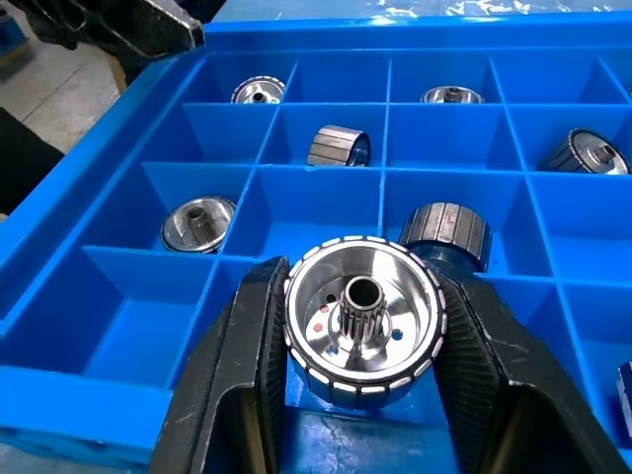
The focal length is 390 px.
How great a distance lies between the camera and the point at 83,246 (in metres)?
0.140

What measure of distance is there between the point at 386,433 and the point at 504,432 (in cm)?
2.7

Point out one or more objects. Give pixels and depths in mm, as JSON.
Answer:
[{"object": "metal roller", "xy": [361, 317], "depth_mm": 79}]

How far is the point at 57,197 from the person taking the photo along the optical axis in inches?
5.32

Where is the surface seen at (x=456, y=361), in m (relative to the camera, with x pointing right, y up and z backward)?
(0.028, -0.024, -0.074)

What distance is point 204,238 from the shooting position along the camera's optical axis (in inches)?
6.12

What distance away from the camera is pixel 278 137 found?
0.190 meters

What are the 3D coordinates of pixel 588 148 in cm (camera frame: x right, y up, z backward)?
(11.6, 3.7, -16.1)

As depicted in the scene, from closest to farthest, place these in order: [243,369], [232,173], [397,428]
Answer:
[243,369] < [397,428] < [232,173]

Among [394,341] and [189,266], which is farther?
[189,266]

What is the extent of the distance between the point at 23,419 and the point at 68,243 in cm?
6.3

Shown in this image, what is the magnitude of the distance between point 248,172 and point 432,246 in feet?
0.269

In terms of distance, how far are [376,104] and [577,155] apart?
0.286 feet

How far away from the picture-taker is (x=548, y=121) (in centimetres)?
17.5

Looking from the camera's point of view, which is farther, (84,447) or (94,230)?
(94,230)

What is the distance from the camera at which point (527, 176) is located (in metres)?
0.148

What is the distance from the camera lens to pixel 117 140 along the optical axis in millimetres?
163

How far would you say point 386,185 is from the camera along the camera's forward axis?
0.523 feet
